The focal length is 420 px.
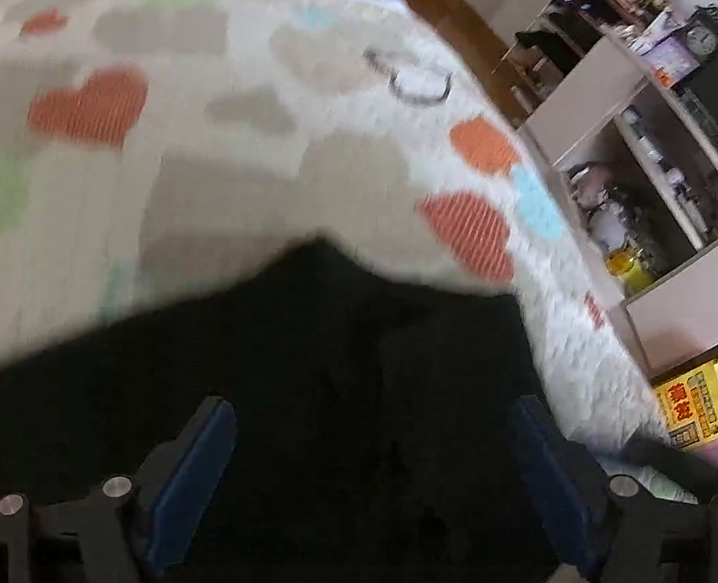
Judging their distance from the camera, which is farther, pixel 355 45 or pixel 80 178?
pixel 355 45

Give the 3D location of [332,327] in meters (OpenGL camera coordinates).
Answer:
(-0.013, -0.017, -0.197)

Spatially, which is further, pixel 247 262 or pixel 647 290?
pixel 647 290

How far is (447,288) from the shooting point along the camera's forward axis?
0.267 meters

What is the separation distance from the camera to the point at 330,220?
0.834 feet

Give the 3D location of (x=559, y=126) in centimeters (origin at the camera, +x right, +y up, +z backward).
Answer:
(79.4, 65.8, -142.4)

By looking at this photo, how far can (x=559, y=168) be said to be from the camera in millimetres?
1487

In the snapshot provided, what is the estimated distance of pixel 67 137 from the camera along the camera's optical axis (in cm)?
19.9

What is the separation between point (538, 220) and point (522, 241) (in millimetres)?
53

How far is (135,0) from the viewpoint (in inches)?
10.78

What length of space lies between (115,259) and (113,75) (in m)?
0.161

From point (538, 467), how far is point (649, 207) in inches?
65.33

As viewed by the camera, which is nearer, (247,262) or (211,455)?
(211,455)

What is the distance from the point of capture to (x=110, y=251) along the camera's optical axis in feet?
0.605

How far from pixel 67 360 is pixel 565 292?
36.4 centimetres

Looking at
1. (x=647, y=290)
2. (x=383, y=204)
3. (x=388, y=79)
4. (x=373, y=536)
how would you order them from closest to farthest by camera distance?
(x=373, y=536) < (x=383, y=204) < (x=388, y=79) < (x=647, y=290)

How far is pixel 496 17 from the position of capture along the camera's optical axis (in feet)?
7.330

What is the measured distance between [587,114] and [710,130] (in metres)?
0.544

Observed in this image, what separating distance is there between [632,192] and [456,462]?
5.253ft

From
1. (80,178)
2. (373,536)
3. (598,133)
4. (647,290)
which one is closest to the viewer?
(373,536)

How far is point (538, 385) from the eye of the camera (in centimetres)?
23.9

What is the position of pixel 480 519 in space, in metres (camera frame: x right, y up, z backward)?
(0.061, -0.117, -0.184)

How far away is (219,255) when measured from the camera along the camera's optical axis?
211mm
